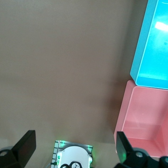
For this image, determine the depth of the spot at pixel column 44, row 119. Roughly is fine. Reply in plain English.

Roughly 66 cm from the viewpoint.

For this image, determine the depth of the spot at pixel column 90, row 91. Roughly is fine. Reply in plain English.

Roughly 61 cm from the viewpoint.

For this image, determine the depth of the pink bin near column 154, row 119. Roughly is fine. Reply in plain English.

Roughly 65 cm from the viewpoint.

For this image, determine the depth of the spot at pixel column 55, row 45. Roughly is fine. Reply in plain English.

Roughly 54 cm from the viewpoint.

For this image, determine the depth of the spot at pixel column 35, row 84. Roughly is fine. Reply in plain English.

Roughly 60 cm from the viewpoint.

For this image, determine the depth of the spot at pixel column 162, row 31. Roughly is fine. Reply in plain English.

Roughly 52 cm from the viewpoint.

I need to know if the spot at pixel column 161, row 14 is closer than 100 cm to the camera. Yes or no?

Yes

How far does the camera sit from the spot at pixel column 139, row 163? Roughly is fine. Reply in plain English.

9 cm, roughly.

